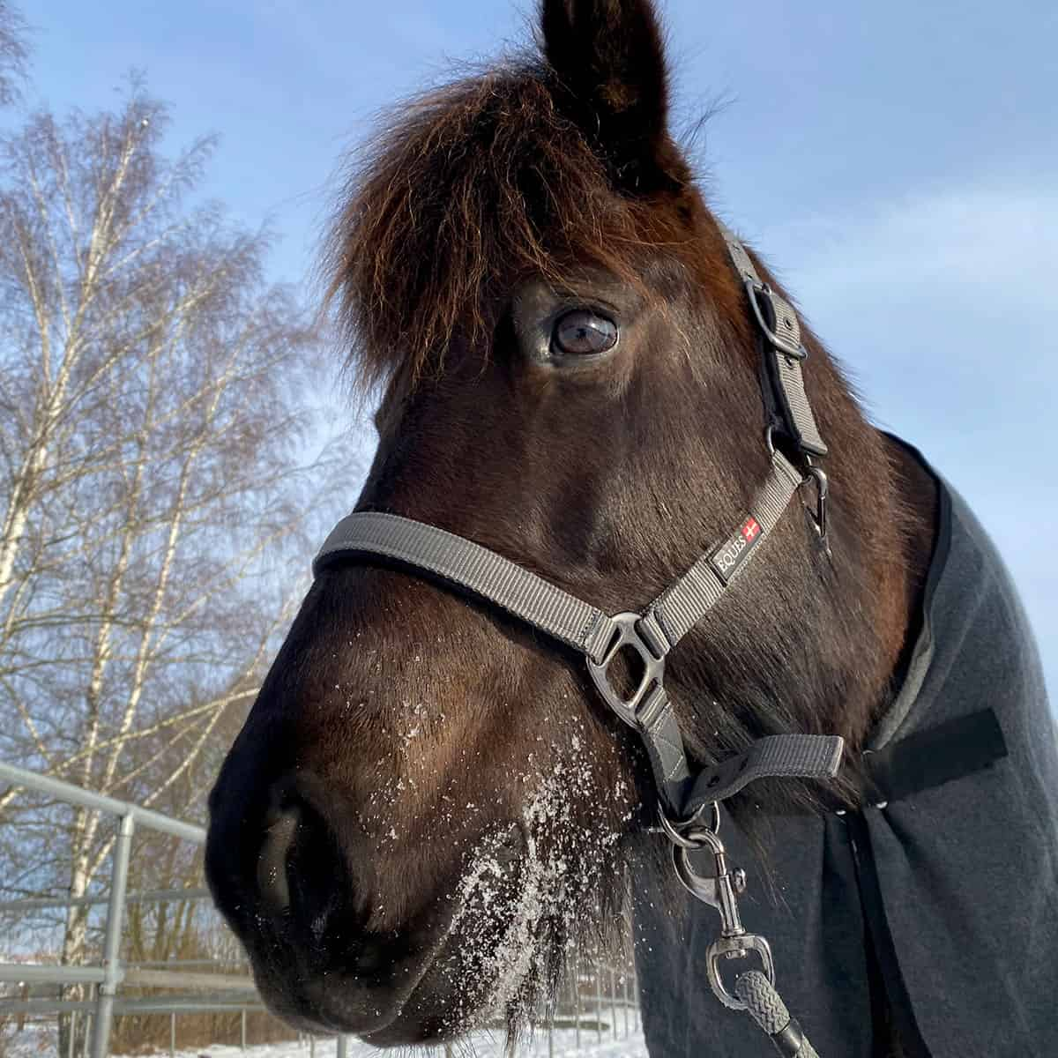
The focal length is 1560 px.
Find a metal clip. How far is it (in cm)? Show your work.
Position in the image: (724, 903)
Endpoints: (692, 829), (745, 1009)
Size in pixels = √((745 − 692)² + (1009 − 829)²) = 188 px
Real size ≈ 11.3 cm
Depth = focal length × real size / size in pixels = 1560 × 11.3 / 188 = 93.8 cm
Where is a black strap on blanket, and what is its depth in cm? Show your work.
Position in the image: (935, 756)
Endpoints: (869, 782), (1002, 730)
Size in pixels = √((1002 − 869)² + (782 − 730)²) = 143 px
Real size ≈ 9.8 cm
Depth = focal length × real size / size in pixels = 1560 × 9.8 / 143 = 106.9 cm
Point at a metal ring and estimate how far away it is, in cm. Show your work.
Position in the image: (688, 824)
Endpoints: (665, 832), (719, 818)
Size in pixels = √((719 − 665)² + (832 − 818)²) = 56 px
Real size ≈ 3.4 cm
Depth = focal length × real size / size in pixels = 1560 × 3.4 / 56 = 94.7 cm
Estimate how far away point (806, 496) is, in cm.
103.2
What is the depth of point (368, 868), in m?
0.80
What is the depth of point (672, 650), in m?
0.95
